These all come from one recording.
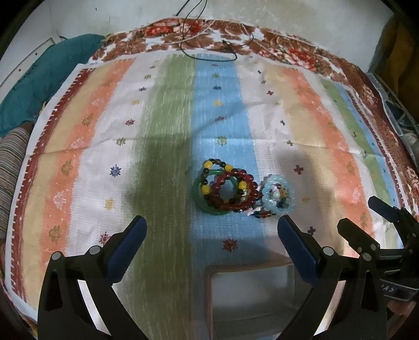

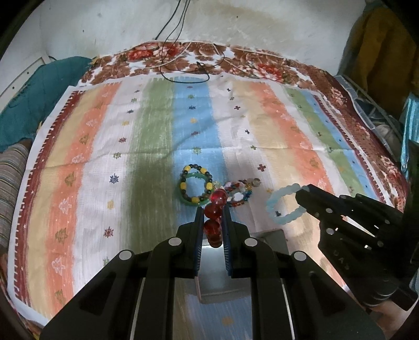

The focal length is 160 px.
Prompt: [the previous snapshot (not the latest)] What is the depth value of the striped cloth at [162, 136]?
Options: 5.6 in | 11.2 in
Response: 11.2 in

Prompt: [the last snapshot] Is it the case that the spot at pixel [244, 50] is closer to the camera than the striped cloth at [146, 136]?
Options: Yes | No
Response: No

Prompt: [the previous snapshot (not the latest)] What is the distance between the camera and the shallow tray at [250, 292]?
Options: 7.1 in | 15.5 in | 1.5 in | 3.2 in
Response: 7.1 in

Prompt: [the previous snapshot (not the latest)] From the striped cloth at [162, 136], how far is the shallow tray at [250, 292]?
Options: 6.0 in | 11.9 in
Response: 11.9 in

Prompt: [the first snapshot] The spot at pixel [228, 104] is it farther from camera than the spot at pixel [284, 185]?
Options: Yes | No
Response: Yes

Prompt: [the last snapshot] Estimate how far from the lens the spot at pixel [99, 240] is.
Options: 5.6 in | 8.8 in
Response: 8.8 in

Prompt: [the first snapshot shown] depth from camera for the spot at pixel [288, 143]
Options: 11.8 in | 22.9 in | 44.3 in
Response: 11.8 in

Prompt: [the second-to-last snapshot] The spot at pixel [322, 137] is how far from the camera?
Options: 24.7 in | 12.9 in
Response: 12.9 in

